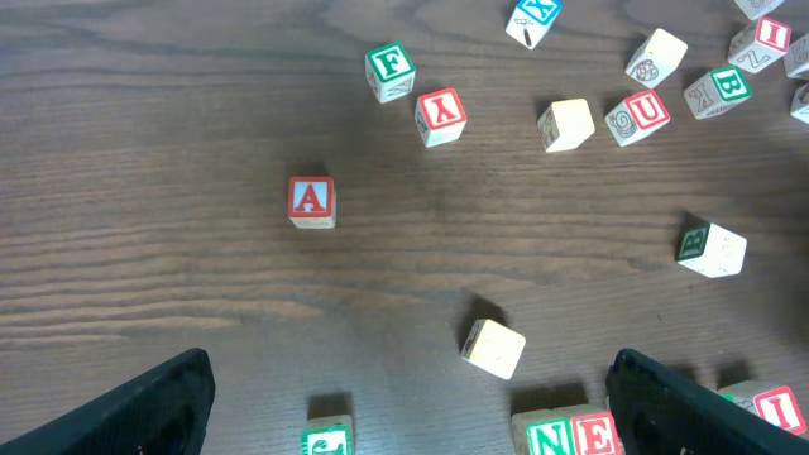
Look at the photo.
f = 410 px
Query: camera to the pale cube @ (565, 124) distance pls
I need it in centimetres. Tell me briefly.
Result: Looks like 31.6 centimetres.
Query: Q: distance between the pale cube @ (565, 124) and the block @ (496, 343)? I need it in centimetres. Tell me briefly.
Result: My estimate is 17.5 centimetres.
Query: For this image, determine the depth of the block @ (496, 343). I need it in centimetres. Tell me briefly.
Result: The depth is 27.3 centimetres.
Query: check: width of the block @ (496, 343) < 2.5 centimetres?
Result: no
